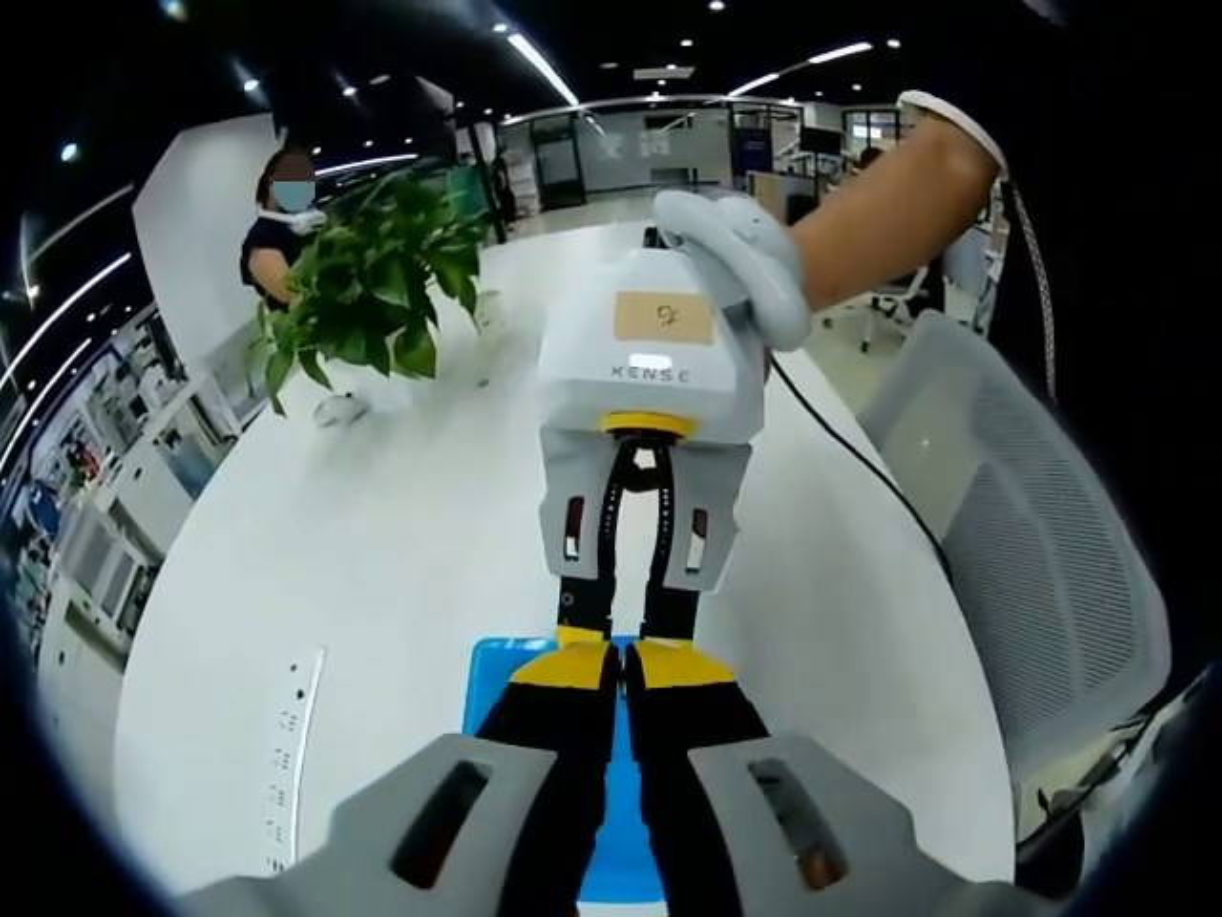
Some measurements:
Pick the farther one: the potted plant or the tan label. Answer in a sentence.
For the potted plant versus the tan label, the deeper object is the potted plant.

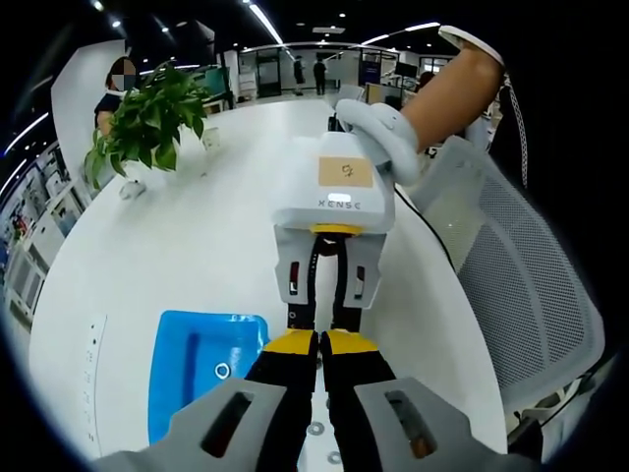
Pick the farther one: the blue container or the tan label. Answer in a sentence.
For the blue container versus the tan label, the deeper object is the blue container.

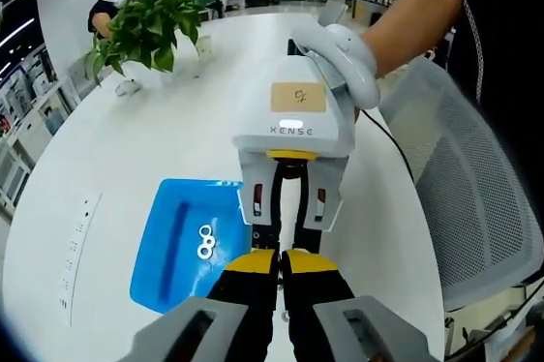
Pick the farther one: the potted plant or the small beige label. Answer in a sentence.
For the potted plant versus the small beige label, the deeper object is the potted plant.

